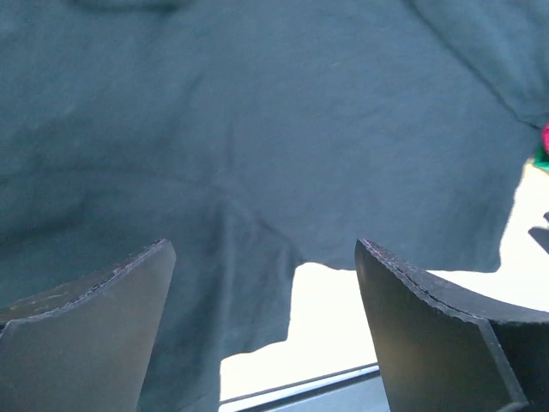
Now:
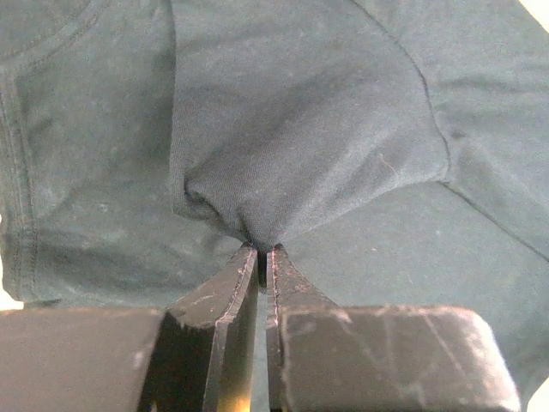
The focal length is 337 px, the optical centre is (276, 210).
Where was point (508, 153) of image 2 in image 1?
out of view
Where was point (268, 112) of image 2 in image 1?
out of view
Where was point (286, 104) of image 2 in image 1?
out of view
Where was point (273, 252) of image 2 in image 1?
moved
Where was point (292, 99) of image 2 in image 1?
out of view
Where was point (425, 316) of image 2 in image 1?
on the gripper
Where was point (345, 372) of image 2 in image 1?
on the gripper
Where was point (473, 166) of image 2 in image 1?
out of view
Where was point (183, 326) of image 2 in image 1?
on the gripper
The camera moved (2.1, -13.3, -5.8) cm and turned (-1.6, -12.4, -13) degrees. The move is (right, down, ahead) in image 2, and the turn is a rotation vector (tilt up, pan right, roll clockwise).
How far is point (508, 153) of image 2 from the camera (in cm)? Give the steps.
Match in image 1: out of view, so can't triangulate
Estimated depth ≈ 27.7 cm
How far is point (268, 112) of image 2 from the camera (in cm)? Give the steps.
Match in image 1: out of view, so can't triangulate
Estimated depth ≈ 19.0 cm
